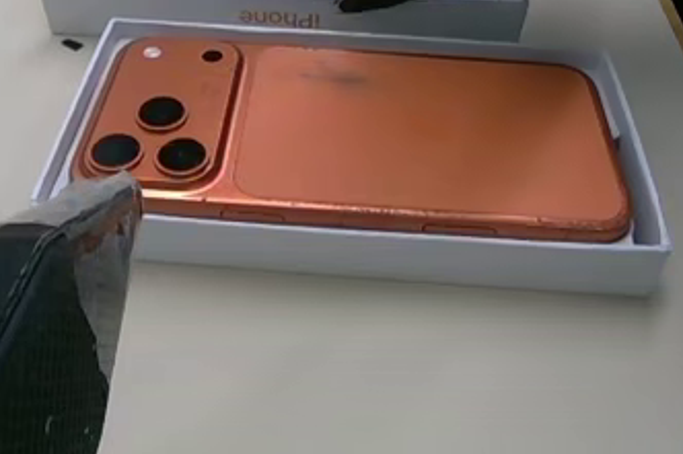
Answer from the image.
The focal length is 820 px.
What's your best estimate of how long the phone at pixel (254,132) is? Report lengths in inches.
6.3
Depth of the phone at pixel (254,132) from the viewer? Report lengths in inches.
9.7
